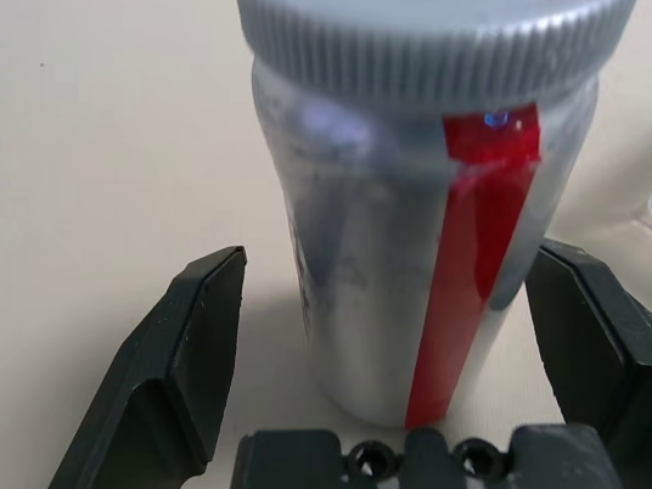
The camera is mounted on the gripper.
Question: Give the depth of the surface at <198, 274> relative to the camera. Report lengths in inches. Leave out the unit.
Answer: 4.0

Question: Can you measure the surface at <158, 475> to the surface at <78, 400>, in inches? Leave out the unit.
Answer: 3.4

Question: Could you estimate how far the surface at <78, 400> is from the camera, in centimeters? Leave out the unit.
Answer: 15.2

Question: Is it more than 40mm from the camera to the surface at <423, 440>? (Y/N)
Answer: Y

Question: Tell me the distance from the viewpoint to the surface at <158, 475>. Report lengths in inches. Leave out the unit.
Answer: 3.2

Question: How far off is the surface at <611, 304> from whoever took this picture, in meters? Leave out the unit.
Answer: 0.086

